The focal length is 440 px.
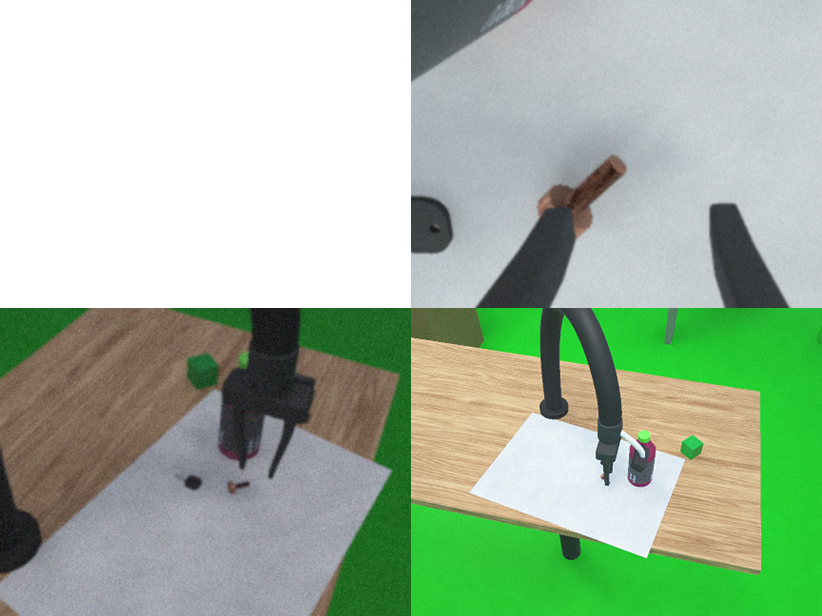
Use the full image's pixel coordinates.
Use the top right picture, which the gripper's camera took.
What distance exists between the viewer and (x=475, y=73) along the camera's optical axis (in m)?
0.145

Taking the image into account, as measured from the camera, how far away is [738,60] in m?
0.135

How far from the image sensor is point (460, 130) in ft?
0.511

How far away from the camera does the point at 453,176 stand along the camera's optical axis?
6.49 inches

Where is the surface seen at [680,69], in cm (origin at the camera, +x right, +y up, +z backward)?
(2.1, 2.7, -13.8)

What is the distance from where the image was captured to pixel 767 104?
0.141m

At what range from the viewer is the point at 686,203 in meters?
0.162

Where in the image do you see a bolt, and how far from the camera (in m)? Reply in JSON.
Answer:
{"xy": [584, 192], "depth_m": 0.148}

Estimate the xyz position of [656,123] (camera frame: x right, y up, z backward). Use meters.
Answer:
(0.014, 0.011, -0.148)

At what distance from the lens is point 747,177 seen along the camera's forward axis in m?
0.155

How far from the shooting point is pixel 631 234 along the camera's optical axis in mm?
171
